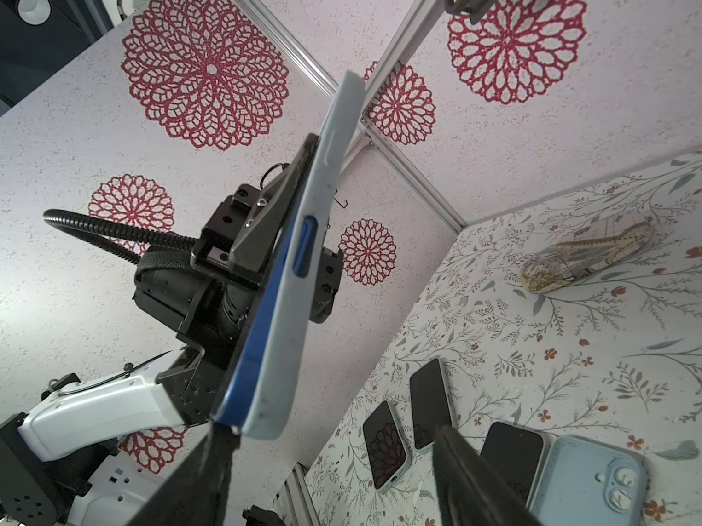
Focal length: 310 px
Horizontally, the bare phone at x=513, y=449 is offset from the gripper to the right.
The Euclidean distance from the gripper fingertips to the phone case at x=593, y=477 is 12.6 in.
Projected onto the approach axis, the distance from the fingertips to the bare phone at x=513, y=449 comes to 6.1 in.
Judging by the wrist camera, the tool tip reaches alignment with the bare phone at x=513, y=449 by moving down.
